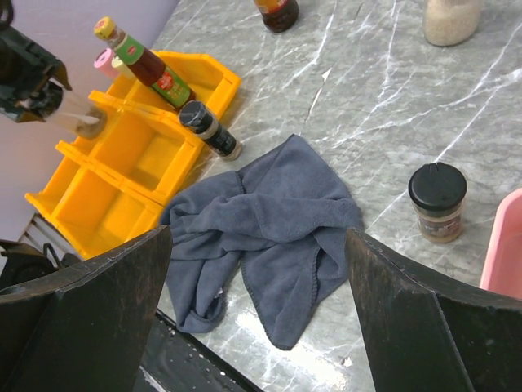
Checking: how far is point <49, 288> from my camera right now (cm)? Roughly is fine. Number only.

8

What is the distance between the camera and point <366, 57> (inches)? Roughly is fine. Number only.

18

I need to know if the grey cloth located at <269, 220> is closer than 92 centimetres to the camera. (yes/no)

yes

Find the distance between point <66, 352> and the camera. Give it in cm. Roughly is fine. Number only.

7

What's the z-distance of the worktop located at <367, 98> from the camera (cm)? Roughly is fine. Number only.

43

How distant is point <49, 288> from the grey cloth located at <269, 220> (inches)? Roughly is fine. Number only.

13

